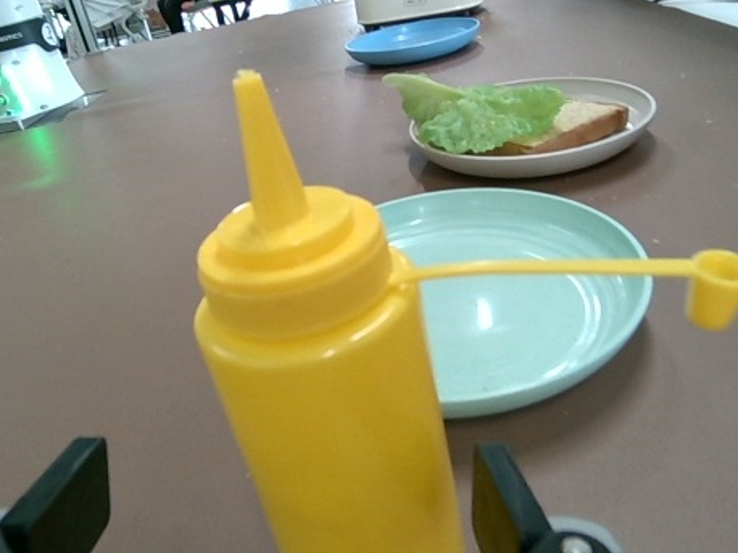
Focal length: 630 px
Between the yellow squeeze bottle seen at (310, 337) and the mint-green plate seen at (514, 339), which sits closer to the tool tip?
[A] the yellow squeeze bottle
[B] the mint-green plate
[A] the yellow squeeze bottle
